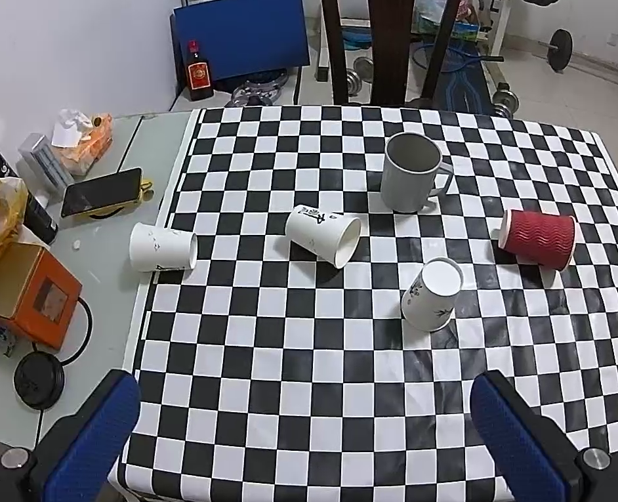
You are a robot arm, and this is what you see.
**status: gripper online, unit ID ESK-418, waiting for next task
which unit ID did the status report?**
The status reported unit ID ESK-418.

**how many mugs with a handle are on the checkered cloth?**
There is one mug with a handle on the cloth.

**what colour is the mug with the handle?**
The mug with the handle is grey.

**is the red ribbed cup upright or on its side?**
on its side

**Which object has the greater depth, the white cup seen at 432,296 or the surface at 398,119?**
The surface at 398,119

**Which has more distance from the camera: the red cup seen at 538,237 or the surface at 199,102?**
The surface at 199,102

**How far are the white cup seen at 432,296 and the red cup seen at 538,237 from each other? Round it. Say it as you would aloud.**
Twenty-one centimetres

